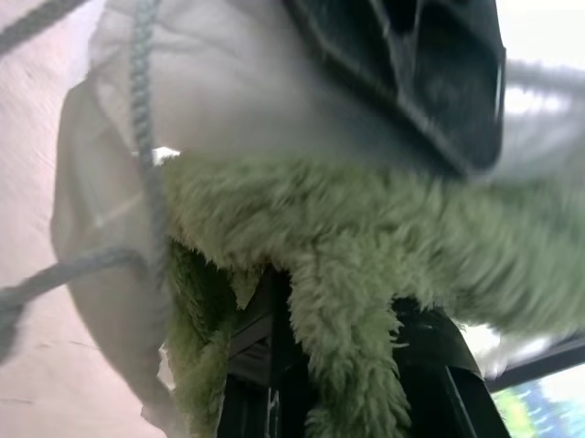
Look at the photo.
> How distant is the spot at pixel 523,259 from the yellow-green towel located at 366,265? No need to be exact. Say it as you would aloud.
twenty-seven millimetres
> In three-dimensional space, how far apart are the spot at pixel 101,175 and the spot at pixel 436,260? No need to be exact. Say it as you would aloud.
one hundred thirty-four millimetres
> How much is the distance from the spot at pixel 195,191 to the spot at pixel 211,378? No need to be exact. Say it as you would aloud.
forty-six millimetres
